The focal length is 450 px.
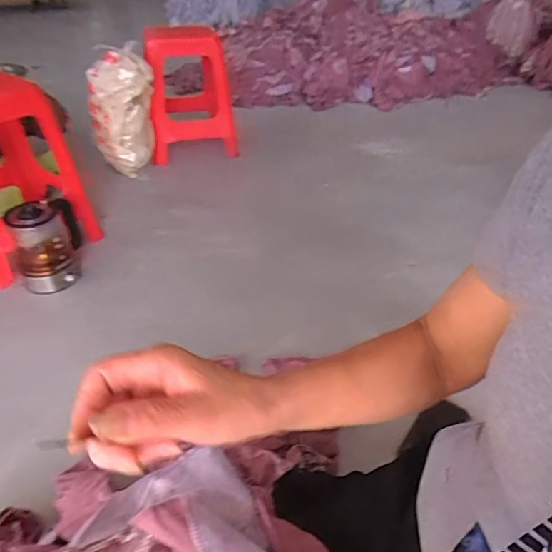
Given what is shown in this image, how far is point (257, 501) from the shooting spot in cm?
41.0

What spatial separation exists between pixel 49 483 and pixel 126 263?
1.935 feet

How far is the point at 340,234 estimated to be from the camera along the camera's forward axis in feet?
4.633

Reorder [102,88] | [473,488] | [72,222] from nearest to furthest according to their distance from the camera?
[473,488] < [72,222] < [102,88]

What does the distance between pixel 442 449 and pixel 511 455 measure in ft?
0.522

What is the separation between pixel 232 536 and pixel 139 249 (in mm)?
1022

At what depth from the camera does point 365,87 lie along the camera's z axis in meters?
2.318

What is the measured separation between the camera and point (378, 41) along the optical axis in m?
2.601

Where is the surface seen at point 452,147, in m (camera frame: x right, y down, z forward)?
(0.733, -0.535, 1.883)

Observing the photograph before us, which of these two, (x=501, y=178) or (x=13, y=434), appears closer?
(x=13, y=434)

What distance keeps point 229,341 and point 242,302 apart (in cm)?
11.7

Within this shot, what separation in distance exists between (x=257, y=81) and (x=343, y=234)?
1376mm

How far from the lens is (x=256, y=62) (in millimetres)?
2492

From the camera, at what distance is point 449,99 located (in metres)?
2.469

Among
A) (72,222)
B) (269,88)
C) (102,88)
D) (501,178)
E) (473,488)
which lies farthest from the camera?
(269,88)

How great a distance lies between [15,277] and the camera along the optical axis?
44.05 inches

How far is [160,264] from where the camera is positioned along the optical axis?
4.202 feet

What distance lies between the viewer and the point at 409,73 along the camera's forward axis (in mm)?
2403

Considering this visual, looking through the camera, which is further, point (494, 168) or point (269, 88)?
point (269, 88)

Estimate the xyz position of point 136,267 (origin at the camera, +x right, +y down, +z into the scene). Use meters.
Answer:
(-0.382, -0.022, 1.241)

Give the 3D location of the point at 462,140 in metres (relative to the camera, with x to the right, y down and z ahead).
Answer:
(0.789, -0.575, 1.918)

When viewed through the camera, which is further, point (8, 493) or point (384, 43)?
point (384, 43)

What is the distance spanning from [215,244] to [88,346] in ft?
1.597
